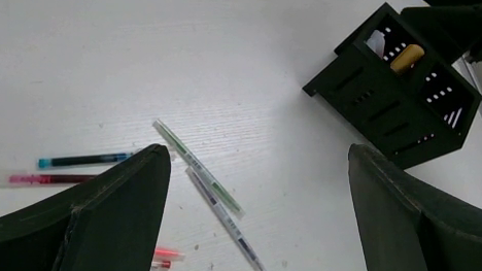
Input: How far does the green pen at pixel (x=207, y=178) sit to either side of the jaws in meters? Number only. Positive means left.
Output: 0.071
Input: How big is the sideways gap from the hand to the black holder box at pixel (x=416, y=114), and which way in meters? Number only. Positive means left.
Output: -0.182
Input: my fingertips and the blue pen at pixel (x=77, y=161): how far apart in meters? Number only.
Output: 0.340
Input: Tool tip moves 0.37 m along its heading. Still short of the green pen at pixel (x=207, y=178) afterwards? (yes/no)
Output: no
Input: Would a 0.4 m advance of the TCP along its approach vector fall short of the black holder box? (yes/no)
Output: no
